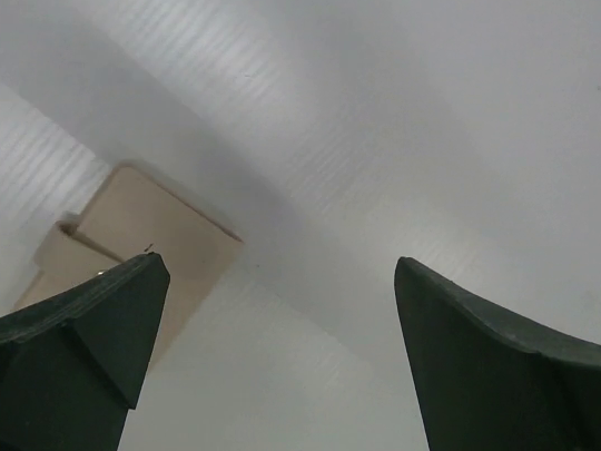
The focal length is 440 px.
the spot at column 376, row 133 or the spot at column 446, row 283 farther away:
spot at column 376, row 133
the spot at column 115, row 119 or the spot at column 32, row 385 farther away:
spot at column 115, row 119
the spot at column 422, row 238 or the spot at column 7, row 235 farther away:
spot at column 422, row 238
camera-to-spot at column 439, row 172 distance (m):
0.278
